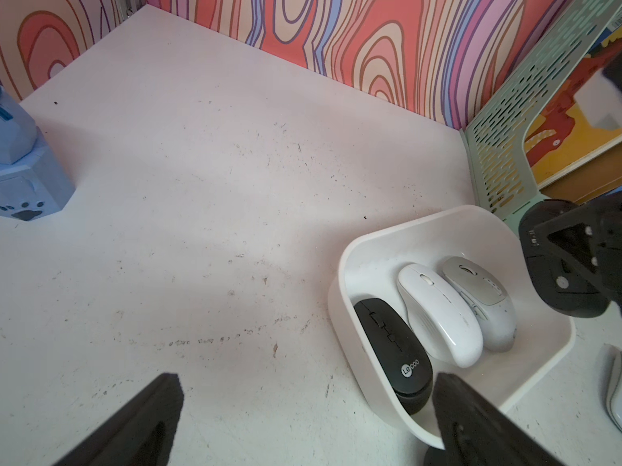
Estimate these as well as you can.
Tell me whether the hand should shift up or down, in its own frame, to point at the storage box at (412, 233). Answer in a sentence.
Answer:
For pointing at the storage box at (412, 233), the required vertical shift in the gripper frame is down.
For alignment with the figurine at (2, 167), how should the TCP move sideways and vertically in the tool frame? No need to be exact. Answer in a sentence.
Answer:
Move 22 centimetres left and 4 centimetres up.
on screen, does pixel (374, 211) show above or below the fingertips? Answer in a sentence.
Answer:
Pixel (374, 211) appears above the fingertips in the image.
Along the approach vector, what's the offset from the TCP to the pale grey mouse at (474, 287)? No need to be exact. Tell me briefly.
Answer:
18 centimetres in the pointing direction.
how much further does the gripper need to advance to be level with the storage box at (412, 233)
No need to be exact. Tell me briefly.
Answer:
Close to 20 centimetres.
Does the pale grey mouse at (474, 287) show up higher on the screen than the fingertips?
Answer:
Yes.
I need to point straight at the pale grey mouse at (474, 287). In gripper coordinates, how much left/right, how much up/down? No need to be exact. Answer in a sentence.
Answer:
The alignment correction needed for the pale grey mouse at (474, 287) in the end effector's frame is 19 centimetres right and 9 centimetres down.
